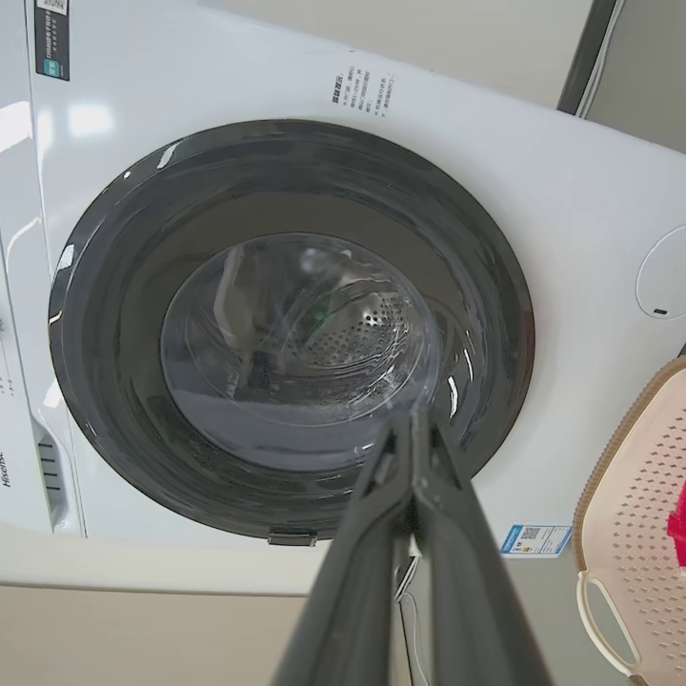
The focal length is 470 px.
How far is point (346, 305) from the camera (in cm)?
50.1
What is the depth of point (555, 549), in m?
0.723
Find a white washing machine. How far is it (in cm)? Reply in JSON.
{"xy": [267, 239], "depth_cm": 43.7}
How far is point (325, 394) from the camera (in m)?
0.560
